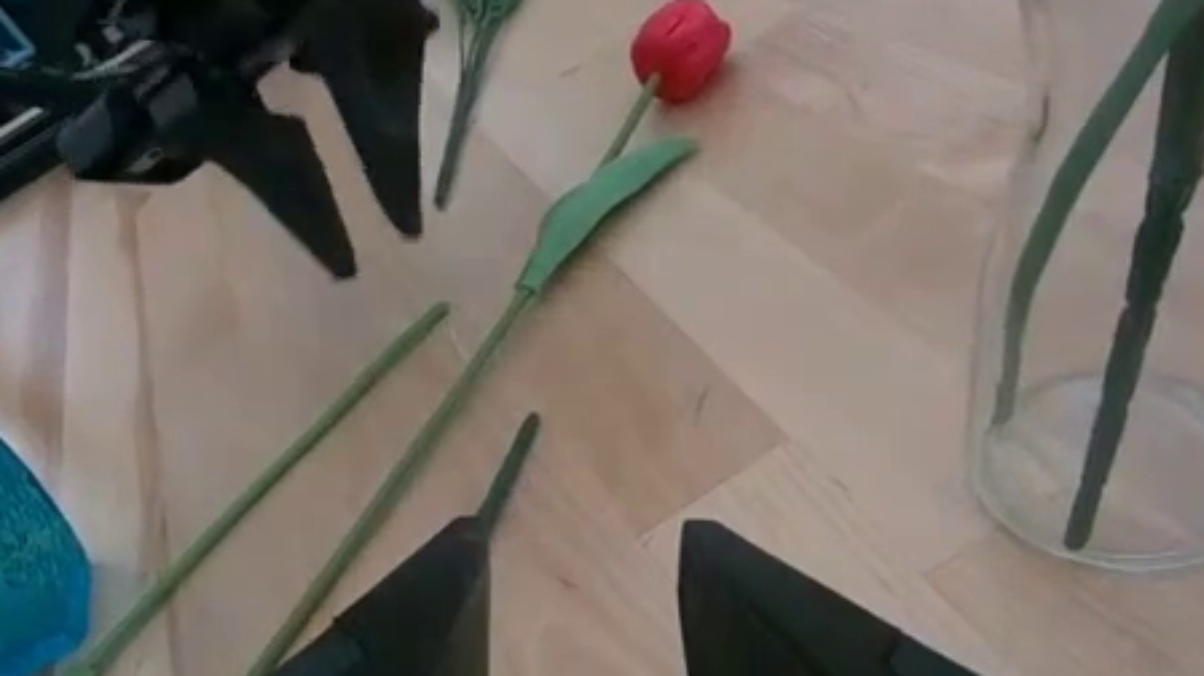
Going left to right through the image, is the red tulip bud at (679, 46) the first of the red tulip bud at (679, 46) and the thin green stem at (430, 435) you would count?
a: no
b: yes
a

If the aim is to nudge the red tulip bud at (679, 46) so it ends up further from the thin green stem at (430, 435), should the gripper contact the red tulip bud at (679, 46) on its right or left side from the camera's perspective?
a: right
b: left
b

